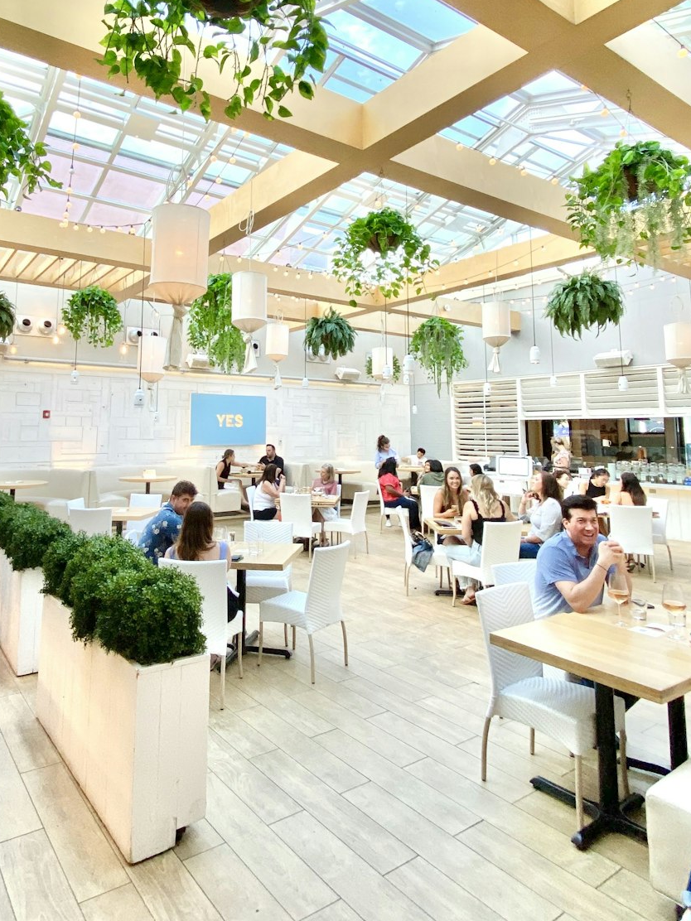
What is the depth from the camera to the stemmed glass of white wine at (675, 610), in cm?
271.9
